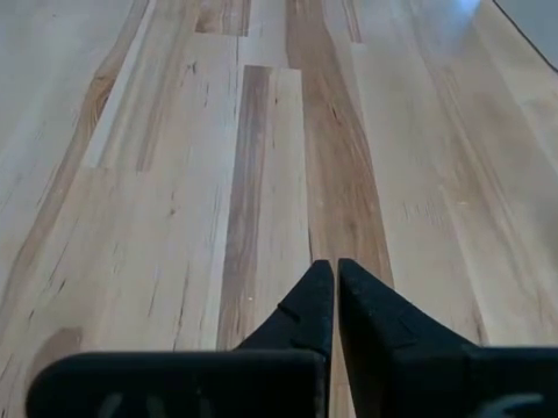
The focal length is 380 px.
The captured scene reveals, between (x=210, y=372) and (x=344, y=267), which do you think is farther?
(x=344, y=267)

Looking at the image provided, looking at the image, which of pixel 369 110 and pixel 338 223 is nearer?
pixel 338 223

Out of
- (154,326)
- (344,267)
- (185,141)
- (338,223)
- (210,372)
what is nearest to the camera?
(210,372)

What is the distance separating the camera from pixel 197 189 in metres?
0.221

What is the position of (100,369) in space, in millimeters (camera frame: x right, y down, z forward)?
(-16, 15, 35)

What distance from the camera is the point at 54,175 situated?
21.8 cm

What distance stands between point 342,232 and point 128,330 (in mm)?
118

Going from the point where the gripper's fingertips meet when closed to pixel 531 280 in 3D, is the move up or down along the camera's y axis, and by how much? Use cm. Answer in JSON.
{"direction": "down", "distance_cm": 2.1}

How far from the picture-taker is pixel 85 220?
0.667 feet

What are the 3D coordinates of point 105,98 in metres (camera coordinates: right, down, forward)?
(-0.117, -0.075, 0.260)

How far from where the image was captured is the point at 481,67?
325 mm

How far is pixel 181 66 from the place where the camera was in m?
0.287

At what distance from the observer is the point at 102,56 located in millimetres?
286

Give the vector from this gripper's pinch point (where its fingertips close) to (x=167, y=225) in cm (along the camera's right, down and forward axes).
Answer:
(-7.6, -1.0, 9.7)

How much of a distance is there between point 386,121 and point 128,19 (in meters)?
0.230

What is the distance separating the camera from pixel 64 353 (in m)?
0.164

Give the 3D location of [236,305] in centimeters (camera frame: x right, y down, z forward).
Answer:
(-2.0, 4.7, 18.2)

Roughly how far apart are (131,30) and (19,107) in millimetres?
111

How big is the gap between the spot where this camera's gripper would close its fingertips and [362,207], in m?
0.121

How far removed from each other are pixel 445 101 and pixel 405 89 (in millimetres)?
33

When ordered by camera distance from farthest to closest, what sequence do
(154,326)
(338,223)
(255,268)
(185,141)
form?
(185,141), (338,223), (255,268), (154,326)

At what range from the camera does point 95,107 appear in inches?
10.00

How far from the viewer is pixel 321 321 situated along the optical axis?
0.068 metres

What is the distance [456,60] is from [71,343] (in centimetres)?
35.3

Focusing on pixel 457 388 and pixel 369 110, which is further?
pixel 369 110

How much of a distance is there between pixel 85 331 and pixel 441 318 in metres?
0.168

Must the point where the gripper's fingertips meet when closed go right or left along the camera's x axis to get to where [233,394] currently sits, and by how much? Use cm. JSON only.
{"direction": "left", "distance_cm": 2.1}
